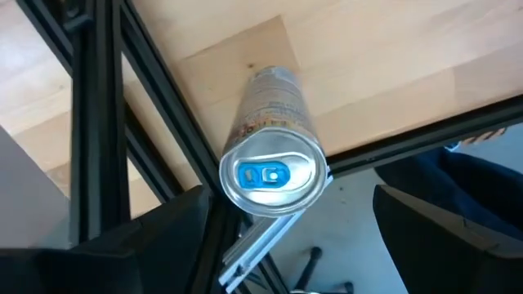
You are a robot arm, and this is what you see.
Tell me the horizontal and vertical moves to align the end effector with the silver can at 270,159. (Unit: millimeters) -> 7 millimetres left, 10 millimetres up
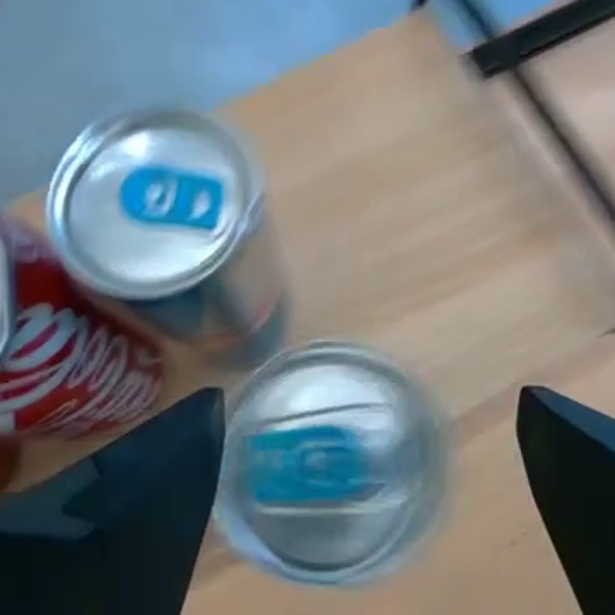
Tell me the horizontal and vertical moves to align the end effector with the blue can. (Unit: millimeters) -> 9 millimetres left, 15 millimetres down
